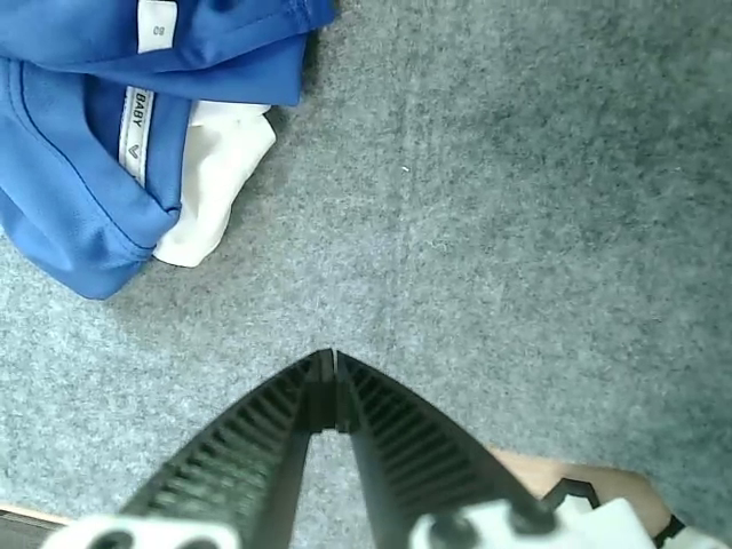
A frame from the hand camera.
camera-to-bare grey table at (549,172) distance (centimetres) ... 22.4
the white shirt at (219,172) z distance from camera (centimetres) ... 22.4
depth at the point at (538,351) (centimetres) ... 23.7
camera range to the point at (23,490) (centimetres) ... 30.2
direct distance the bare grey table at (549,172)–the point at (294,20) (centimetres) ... 12.4
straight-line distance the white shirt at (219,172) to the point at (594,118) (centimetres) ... 16.1
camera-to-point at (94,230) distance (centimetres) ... 21.5
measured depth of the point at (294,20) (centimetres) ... 20.8
